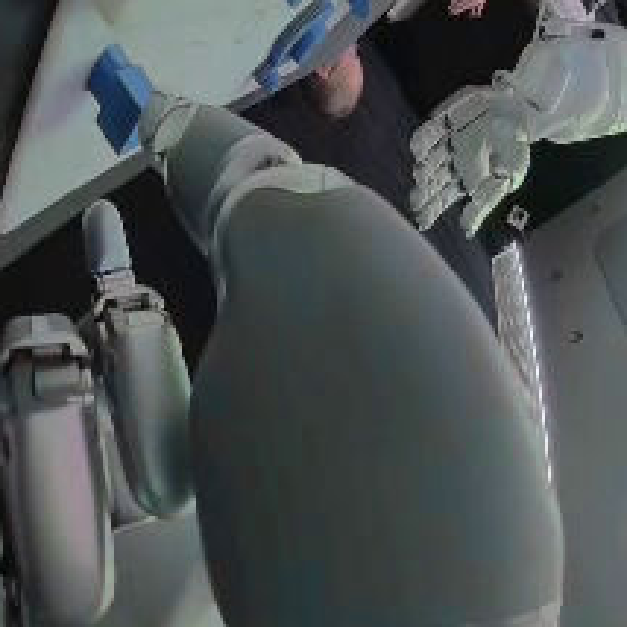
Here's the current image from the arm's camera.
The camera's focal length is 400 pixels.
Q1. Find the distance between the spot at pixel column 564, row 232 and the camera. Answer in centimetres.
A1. 274.2 cm.

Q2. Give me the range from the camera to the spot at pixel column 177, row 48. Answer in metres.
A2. 0.149 m.

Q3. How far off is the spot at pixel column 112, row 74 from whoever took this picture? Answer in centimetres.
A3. 10.5 cm.

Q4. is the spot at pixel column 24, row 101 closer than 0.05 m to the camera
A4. No.

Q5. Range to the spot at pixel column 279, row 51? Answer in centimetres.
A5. 26.9 cm.

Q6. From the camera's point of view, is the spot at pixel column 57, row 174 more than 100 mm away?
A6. Yes.

